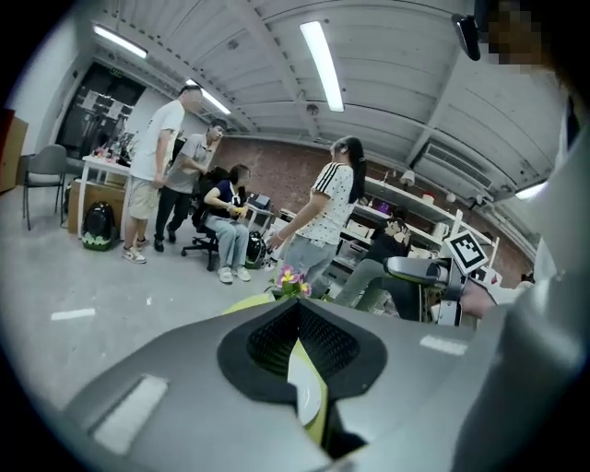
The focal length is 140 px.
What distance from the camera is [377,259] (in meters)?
1.00

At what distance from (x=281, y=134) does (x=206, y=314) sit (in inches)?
153.92

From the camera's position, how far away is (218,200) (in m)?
1.25

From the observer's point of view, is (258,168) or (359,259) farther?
(258,168)

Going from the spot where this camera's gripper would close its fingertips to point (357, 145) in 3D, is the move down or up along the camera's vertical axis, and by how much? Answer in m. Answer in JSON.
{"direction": "up", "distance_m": 0.625}

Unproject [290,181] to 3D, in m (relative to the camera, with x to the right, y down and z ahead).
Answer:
(-0.142, -1.165, 2.947)

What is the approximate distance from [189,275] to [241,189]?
108.7 centimetres

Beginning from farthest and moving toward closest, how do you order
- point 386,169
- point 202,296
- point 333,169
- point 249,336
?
point 386,169 > point 202,296 > point 333,169 > point 249,336

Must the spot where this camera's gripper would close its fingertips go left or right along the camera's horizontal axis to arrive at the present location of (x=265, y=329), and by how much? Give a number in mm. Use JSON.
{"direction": "left", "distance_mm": 27}

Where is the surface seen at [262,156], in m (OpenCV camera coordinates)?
(-0.907, -2.018, 3.278)

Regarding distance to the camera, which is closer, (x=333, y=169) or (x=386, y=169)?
(x=333, y=169)

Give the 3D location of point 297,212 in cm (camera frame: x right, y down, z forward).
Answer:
(0.0, -44.6, 284.6)

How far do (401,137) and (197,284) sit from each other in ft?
11.33

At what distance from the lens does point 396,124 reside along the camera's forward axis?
155.1cm

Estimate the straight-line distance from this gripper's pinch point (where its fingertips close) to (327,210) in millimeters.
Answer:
687

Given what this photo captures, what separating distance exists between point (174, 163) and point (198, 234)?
123.0 centimetres

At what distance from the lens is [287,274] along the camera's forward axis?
31.4cm

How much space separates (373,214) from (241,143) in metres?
4.11

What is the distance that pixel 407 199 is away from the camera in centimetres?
171.4

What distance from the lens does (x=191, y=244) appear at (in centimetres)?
160.9

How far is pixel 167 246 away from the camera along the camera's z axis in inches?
50.54

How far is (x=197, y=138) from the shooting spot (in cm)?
101.7

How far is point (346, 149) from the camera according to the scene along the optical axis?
0.77m

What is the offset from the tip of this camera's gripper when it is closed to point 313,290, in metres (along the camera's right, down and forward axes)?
(0.196, 0.649, 1.528)

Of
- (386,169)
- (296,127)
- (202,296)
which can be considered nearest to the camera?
(202,296)

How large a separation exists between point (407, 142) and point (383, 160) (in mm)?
536

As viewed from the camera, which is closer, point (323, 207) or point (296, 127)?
point (323, 207)
